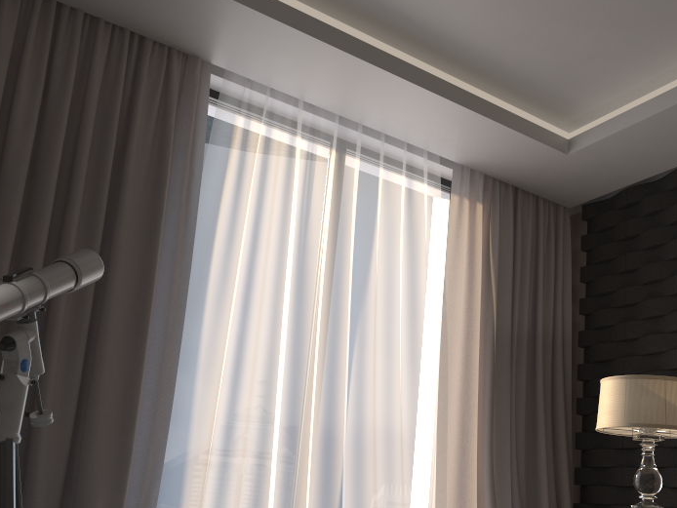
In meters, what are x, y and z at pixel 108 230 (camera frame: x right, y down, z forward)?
(-0.92, -0.09, 3.66)

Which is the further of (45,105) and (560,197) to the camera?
(560,197)

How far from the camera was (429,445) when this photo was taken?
4382 mm

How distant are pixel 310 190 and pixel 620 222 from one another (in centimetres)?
189

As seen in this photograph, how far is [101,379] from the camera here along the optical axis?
3372 mm

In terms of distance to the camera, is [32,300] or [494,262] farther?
[494,262]

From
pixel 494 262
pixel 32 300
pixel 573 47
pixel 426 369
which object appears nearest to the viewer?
pixel 32 300

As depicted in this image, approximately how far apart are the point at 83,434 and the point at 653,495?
7.68 ft

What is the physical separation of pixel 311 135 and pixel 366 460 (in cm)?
162

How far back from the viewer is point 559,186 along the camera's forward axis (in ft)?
16.3

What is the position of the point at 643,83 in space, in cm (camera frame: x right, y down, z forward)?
(147, -83, 403)

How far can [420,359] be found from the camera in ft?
14.6

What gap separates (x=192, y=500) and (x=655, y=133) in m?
2.75

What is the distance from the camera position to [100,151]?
3.65m

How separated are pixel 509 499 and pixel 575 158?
6.13ft

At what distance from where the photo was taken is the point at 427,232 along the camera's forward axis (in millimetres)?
4664

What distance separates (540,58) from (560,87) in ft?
0.99

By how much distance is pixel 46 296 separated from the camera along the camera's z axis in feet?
9.16

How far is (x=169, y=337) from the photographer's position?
3.63 m

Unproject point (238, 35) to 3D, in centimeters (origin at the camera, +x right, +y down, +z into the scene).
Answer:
(-41, -92, 375)

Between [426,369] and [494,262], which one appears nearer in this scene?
[426,369]

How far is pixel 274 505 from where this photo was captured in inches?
153

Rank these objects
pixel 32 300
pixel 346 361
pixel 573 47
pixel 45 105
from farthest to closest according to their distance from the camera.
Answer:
pixel 346 361
pixel 573 47
pixel 45 105
pixel 32 300
